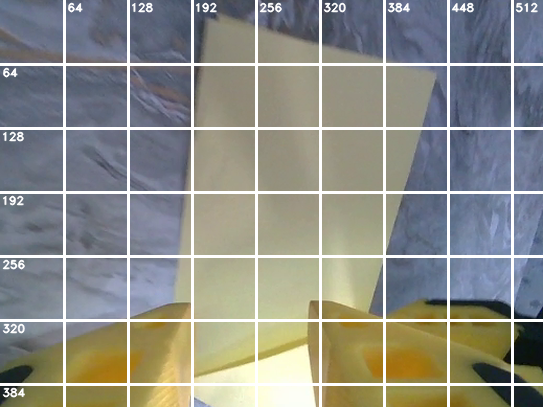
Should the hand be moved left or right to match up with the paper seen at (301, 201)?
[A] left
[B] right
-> B
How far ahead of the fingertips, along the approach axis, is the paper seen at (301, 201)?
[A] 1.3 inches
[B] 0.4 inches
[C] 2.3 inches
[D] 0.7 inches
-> C
